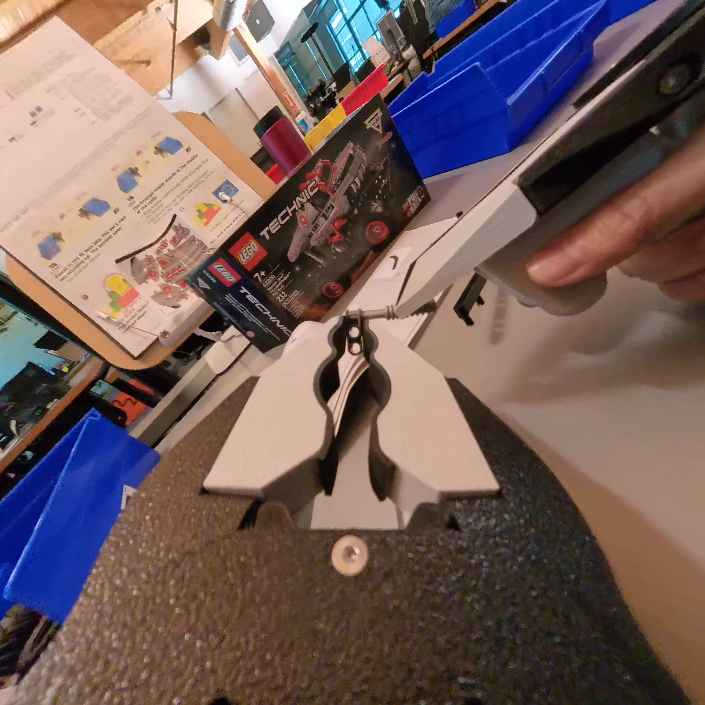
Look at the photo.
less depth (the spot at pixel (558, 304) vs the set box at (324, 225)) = spot at pixel (558, 304)
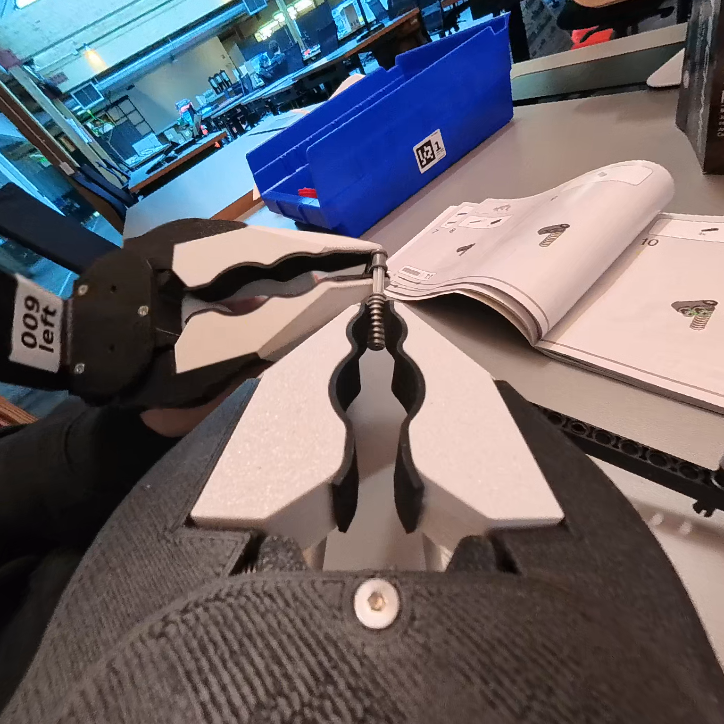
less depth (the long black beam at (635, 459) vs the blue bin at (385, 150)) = long black beam
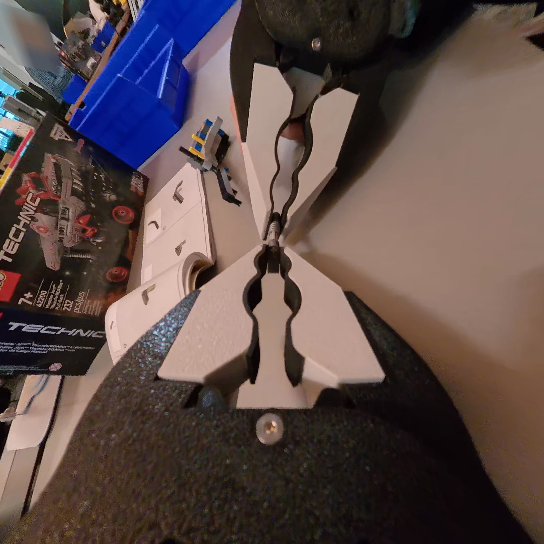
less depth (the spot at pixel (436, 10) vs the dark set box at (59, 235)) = spot at pixel (436, 10)
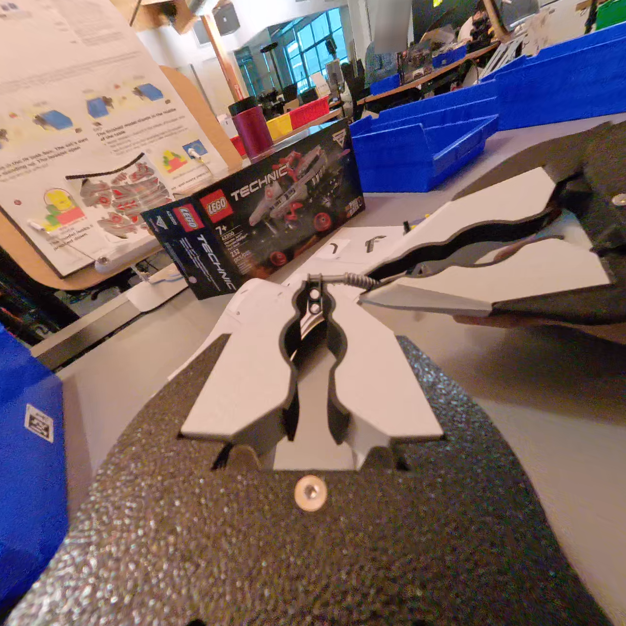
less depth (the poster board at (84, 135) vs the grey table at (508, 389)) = grey table
